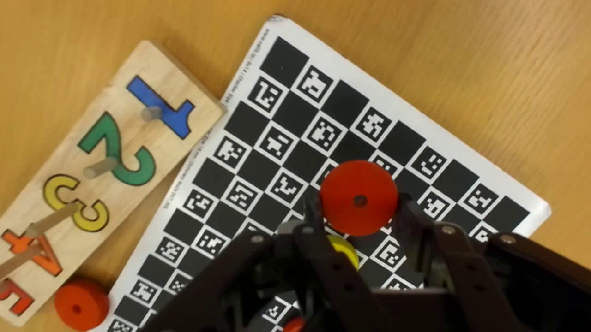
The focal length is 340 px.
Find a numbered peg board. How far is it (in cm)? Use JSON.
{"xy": [74, 156], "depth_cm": 19.0}
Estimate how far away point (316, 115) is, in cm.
19.0
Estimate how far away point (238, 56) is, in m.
0.19
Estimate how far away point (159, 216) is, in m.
0.21
